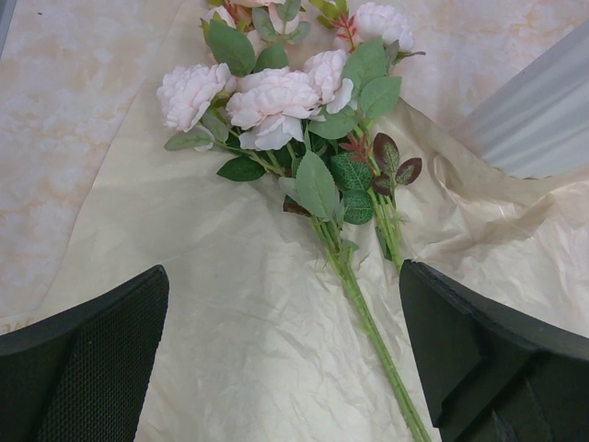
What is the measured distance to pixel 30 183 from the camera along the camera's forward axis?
0.338 m

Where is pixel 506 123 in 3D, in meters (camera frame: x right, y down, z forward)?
(0.155, -0.071, 0.292)

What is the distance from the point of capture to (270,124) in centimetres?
30.4

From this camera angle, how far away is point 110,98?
1.188 ft

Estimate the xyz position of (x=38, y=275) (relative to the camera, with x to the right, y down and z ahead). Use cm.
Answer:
(-21.3, 4.5, 32.4)

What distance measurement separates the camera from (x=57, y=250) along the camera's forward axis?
1.082ft

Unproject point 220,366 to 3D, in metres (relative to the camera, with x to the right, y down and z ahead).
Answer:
(-0.061, 0.120, 0.326)

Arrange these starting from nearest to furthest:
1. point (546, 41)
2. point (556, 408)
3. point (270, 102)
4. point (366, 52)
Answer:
point (556, 408) → point (270, 102) → point (366, 52) → point (546, 41)

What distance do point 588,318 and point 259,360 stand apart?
0.951 ft

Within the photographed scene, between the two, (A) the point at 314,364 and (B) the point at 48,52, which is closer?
(A) the point at 314,364

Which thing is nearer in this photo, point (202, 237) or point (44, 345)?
point (44, 345)

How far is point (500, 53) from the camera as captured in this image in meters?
0.431

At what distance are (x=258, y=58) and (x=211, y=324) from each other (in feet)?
0.747

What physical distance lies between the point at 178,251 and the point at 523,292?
301 mm

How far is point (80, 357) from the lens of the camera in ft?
0.276

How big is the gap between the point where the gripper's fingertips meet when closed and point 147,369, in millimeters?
58

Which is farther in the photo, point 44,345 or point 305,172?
point 305,172

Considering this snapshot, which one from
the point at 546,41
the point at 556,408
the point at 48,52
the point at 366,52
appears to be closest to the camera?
the point at 556,408

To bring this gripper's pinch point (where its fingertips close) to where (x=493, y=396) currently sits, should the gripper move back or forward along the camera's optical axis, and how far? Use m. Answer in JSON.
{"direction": "back", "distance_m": 0.065}

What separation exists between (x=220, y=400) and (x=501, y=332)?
28.7cm

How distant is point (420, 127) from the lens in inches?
14.51

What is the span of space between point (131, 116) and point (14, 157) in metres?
0.105

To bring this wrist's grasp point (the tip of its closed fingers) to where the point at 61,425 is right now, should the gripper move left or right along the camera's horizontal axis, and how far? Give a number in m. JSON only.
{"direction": "left", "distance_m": 0.044}

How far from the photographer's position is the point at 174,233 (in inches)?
13.55

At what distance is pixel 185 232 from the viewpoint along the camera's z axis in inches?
13.62

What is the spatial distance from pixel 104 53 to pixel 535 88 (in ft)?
1.188

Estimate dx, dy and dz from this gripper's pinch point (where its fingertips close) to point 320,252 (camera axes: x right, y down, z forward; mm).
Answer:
(25, 9, 202)
